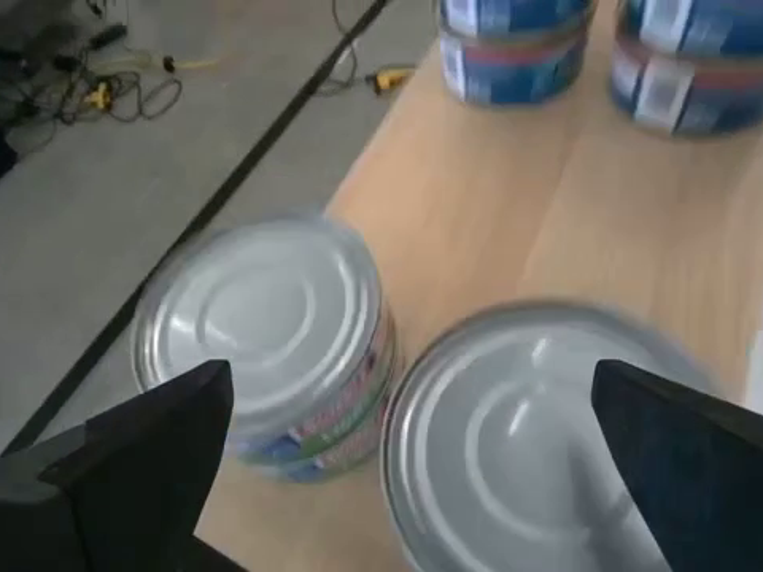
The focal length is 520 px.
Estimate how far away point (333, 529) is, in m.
0.184
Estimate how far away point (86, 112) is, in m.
2.183
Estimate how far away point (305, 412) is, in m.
0.147
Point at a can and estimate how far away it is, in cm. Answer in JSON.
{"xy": [263, 301], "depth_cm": 16.8}
